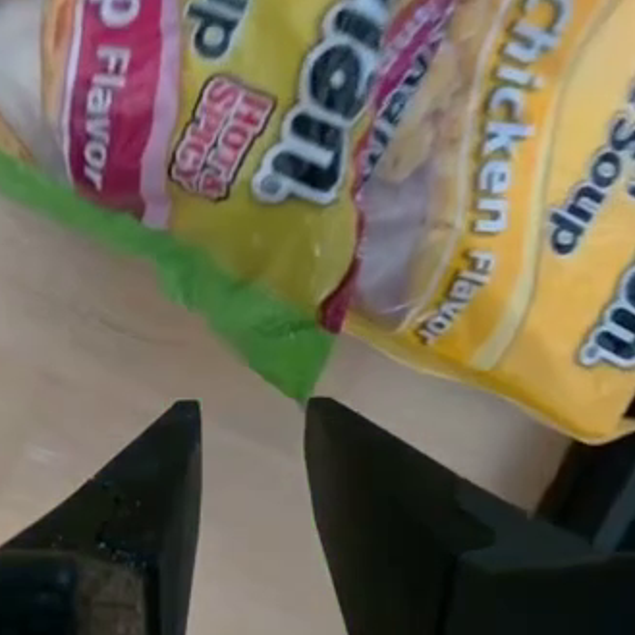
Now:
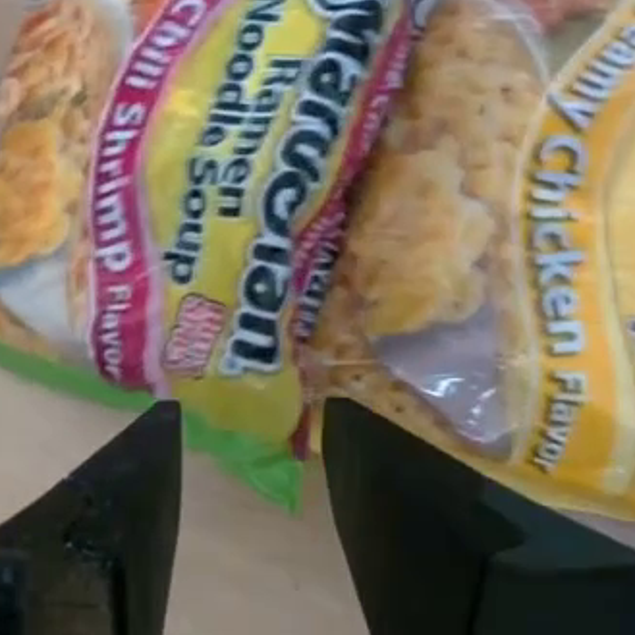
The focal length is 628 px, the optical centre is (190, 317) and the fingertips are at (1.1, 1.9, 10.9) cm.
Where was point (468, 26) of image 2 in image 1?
out of view
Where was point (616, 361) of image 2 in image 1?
[526, 248]
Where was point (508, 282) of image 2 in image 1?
[454, 146]
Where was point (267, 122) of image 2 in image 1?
out of view
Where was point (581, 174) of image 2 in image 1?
[558, 37]
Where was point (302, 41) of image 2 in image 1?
out of view
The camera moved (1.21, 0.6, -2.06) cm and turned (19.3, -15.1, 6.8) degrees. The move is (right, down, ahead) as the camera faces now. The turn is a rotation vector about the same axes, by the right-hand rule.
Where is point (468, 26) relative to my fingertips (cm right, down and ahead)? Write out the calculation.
In image 1: out of view, so can't triangulate
Depth by eye ~ 13.8 cm
Right of the camera = (x - centre x) * depth / focal length = (468 - 190) * 13.8 / 628 = 6.1 cm
Down from the camera = (y - centre y) * depth / focal length = (26 - 317) * 13.8 / 628 = -6.4 cm
Offset = (right, down, depth) - fingertips = (6.1, -6.4, 13.8) - (1.1, 1.9, 10.9) = (5.0, -8.3, 2.9) cm
If I closed now, would that point be between the fingertips? no
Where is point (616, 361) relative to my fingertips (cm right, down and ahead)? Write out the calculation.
In image 1: (526, 248)
Lens distortion: small
Corrected for the turn = (526, 248) rotated by (-19.3, 15.1, -6.8) degrees = (786, 411)
Parallax in x = 786 - 616 = 170 px
Pixels from centre = 786 - 190 = 596 px
Depth = (focal length * move right - pixels from centre * move ahead) / parallax = (628 * 1.21 - 596 * (-2.06)) / 170 = (759.88 - (-1227.76)) / 170 = 1987.64 / 170 = 11.7 cm
Right of the camera ~ 8.1 cm
Down from the camera ~ 0.8 cm
Offset = (right, down, depth) - fingertips = (8.1, 0.8, 11.7) - (1.1, 1.9, 10.9) = (7.0, -1.1, 0.8) cm
If I closed now, would that point be between the fingertips? no
